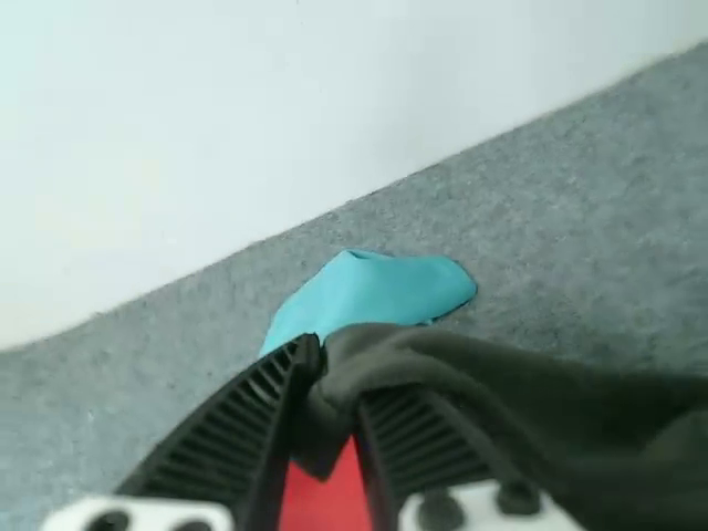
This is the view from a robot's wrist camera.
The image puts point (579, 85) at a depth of 47.0cm.
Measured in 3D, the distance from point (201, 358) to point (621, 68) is 46.9cm.
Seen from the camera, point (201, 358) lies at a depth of 44.9cm.
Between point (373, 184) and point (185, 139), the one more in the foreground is point (185, 139).
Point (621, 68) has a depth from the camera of 46.6cm.
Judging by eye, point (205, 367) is 44.2cm from the camera.
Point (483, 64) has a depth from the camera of 43.6cm.
